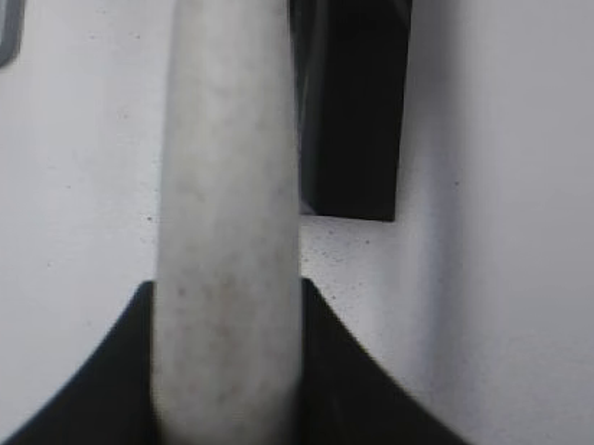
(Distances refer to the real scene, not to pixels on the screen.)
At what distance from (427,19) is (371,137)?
0.053 m

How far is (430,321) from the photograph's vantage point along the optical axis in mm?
278

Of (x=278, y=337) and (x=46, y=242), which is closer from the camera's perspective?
(x=278, y=337)

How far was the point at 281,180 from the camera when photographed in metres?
0.087

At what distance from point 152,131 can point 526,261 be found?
156 millimetres

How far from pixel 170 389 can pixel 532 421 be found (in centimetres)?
22.2

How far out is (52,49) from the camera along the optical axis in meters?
0.295

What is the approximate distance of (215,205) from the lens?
0.274ft

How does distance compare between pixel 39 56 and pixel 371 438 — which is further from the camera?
pixel 39 56

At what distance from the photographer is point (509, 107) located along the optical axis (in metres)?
0.279

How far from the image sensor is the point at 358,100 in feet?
0.916

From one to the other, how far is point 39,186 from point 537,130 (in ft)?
0.661

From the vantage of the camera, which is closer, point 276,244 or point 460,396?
point 276,244

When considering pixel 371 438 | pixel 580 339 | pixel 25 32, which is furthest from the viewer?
pixel 25 32

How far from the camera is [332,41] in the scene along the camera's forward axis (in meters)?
0.281

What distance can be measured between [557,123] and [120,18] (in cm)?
18.1

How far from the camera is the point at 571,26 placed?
0.915 feet

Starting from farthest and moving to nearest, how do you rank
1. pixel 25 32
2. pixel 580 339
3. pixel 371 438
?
1. pixel 25 32
2. pixel 580 339
3. pixel 371 438

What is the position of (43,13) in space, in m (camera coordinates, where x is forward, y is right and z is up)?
(0.296, -0.110, 0.091)

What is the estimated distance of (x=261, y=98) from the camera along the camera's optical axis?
8.6cm

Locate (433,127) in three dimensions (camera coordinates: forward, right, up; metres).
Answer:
(0.281, 0.053, 0.037)

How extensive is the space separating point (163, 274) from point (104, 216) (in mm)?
213

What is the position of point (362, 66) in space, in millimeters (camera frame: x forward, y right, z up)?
(279, 26, 61)
